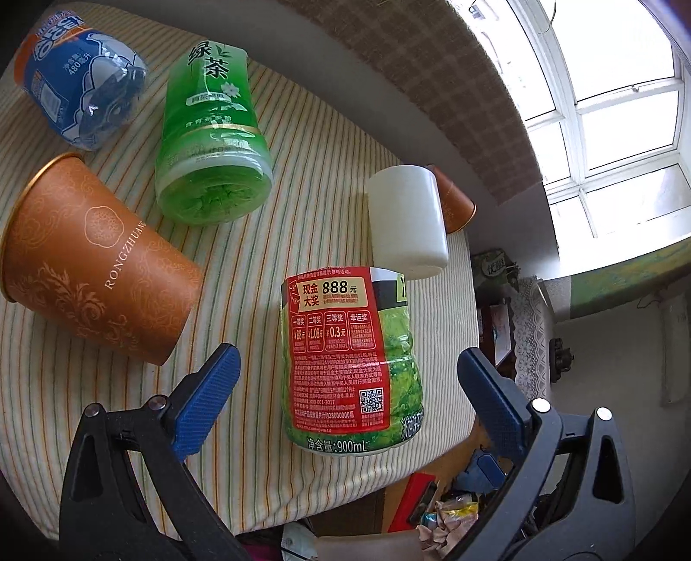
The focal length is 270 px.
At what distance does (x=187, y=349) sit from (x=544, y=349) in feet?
3.962

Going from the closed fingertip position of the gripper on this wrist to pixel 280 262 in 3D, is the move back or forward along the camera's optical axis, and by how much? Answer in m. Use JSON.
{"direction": "forward", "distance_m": 0.056}

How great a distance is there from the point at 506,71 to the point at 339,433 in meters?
1.417

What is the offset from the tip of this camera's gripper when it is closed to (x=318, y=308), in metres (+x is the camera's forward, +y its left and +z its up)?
(0.001, 0.014, 0.017)

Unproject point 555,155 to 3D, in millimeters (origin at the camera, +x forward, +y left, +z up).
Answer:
(1194, -1355, 767)

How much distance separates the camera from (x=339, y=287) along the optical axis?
0.434ft

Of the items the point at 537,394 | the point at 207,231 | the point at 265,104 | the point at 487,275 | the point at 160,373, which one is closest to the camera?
the point at 160,373

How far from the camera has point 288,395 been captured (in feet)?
0.425

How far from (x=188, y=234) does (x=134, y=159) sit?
6.8 cm

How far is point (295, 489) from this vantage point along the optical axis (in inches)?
5.57

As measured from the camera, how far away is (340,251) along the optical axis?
0.761ft

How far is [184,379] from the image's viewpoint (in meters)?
0.076

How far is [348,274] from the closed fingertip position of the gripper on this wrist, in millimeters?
34

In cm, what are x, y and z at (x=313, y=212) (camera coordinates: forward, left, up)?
(21.9, 2.8, 5.1)

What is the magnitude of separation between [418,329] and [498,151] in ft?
1.099

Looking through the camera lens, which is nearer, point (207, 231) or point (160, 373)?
point (160, 373)

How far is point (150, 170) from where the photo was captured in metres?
0.127

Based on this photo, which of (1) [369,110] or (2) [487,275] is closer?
(1) [369,110]

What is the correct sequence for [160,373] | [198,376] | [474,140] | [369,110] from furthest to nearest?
[474,140], [369,110], [160,373], [198,376]

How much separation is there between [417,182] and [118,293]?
234 millimetres

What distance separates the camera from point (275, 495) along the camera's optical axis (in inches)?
5.23

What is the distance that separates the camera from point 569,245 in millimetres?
1495

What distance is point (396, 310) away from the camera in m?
0.140

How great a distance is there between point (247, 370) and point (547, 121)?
1.654 meters

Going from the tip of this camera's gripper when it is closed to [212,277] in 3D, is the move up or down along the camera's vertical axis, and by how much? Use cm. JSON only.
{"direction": "up", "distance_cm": 3.2}

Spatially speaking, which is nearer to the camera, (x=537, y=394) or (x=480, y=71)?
(x=480, y=71)

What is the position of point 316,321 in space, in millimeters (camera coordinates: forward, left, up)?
(131, 15, -24)
